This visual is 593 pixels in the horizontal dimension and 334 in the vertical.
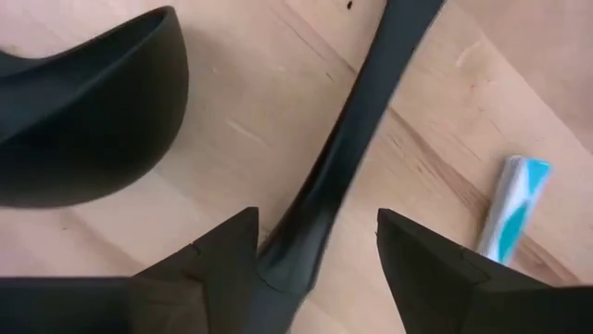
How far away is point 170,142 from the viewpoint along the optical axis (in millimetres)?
91

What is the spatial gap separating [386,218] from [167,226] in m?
0.102

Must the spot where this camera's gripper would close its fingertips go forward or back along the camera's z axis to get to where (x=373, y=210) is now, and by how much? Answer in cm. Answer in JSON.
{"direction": "forward", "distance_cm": 3.1}

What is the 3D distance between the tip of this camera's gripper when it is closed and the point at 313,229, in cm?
1.5

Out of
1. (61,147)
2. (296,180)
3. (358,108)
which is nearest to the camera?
(61,147)

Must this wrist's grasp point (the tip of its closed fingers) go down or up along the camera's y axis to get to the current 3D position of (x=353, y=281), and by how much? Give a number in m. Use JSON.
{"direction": "down", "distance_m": 0.037}

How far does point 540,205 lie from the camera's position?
13.9cm

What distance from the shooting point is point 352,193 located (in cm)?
13.9

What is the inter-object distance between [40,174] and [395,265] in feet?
0.303

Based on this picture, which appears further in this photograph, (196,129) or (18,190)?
(196,129)

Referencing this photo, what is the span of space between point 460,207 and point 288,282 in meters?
0.087

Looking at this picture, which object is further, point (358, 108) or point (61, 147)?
point (358, 108)

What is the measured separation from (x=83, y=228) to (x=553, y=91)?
0.729 feet

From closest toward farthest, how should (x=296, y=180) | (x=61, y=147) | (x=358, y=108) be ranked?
(x=61, y=147)
(x=358, y=108)
(x=296, y=180)

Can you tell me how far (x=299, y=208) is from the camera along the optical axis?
0.405 ft

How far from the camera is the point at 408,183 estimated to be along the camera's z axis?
13.7cm

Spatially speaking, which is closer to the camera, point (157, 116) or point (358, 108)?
point (157, 116)

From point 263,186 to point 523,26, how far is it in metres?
0.128

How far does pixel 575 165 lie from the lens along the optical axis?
135 mm

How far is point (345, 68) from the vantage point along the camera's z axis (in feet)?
0.415

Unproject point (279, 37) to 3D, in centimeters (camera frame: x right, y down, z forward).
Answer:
(-0.6, -5.4, 12.4)

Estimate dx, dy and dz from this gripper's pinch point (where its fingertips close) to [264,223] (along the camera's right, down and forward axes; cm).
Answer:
(-2.5, 0.7, 3.3)

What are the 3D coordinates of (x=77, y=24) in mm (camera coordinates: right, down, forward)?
(-90, -60, 123)

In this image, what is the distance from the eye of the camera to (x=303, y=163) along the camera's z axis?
0.136 metres

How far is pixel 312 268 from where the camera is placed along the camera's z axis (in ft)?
0.408

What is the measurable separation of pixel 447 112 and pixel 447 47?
27 millimetres

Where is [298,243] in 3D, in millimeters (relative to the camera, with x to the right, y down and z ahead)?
(2, 30, 122)
